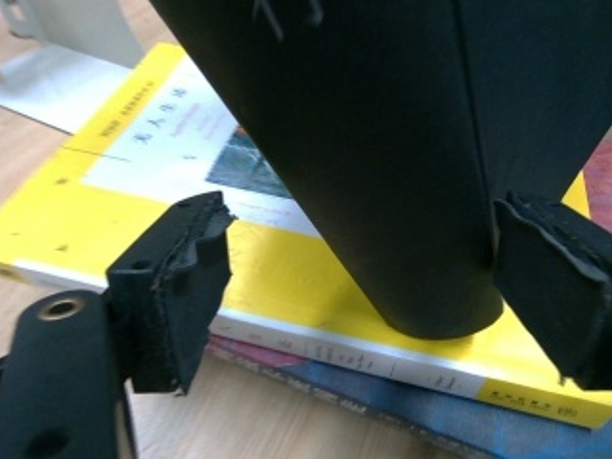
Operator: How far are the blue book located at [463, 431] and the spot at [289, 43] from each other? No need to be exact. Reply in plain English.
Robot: Taking depth into account, the blue book located at [463, 431] and the spot at [289, 43] are 12 centimetres apart.
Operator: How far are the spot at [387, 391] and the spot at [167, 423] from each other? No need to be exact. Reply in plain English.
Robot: Taking depth into account, the spot at [387, 391] and the spot at [167, 423] are 10 centimetres apart.
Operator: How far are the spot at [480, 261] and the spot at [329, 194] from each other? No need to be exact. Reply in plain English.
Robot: Taking depth into account, the spot at [480, 261] and the spot at [329, 194] are 4 centimetres apart.
